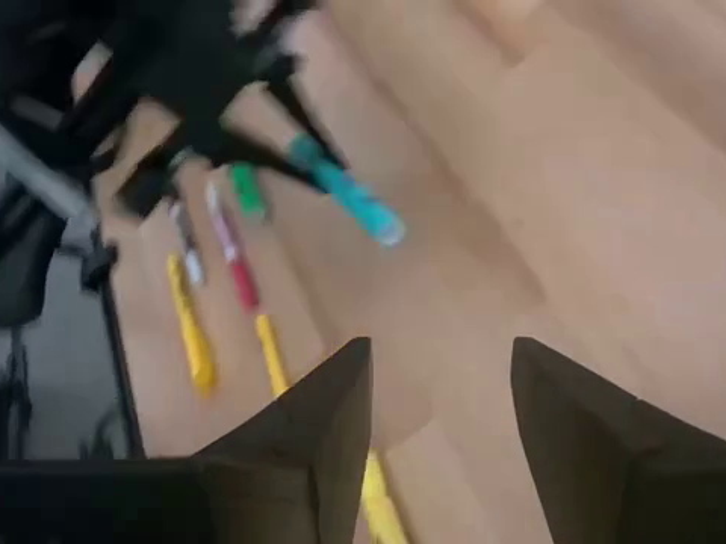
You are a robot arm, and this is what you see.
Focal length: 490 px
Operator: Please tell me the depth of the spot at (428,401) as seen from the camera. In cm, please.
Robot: 28.2
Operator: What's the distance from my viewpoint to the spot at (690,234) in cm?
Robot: 22.7
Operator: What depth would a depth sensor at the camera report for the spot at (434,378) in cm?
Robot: 28.3
